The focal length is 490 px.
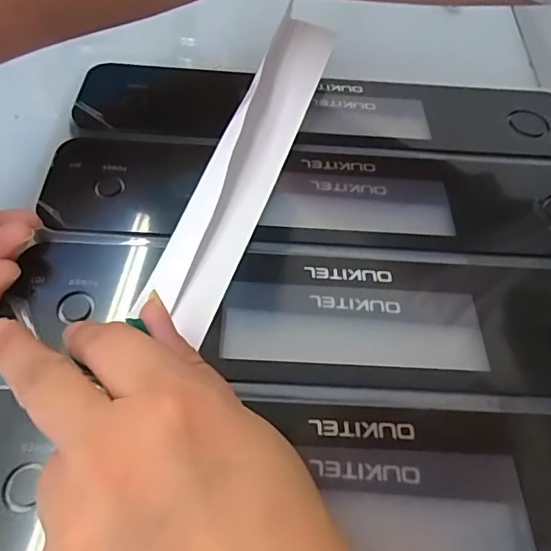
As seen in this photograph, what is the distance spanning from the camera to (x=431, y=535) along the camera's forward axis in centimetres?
18.9

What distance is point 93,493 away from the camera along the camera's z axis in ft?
0.430

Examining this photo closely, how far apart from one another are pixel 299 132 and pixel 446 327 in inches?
5.31

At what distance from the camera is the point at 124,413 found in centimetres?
14.2

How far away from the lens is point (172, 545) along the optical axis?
130 mm

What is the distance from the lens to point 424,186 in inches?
10.73

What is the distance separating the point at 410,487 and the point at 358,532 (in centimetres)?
2.7

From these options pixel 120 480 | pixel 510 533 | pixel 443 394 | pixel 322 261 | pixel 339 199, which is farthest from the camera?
pixel 339 199

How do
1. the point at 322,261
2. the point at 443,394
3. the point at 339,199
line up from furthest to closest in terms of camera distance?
the point at 339,199, the point at 322,261, the point at 443,394

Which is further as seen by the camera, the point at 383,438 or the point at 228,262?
the point at 228,262

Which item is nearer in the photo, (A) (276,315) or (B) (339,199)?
(A) (276,315)

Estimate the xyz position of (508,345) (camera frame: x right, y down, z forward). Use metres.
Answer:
(0.143, 0.042, 0.309)

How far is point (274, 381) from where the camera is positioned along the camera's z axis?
211 millimetres

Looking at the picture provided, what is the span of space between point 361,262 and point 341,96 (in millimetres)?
128

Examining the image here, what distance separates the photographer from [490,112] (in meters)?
0.313

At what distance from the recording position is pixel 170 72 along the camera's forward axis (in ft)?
1.017

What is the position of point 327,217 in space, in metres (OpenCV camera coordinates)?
(0.027, -0.031, 0.257)

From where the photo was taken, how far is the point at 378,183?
271 mm

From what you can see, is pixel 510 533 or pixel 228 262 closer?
pixel 510 533

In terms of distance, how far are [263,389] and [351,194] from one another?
4.69 inches

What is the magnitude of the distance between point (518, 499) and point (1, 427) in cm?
20.0

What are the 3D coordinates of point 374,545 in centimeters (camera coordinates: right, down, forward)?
(3.5, 9.5, 18.4)
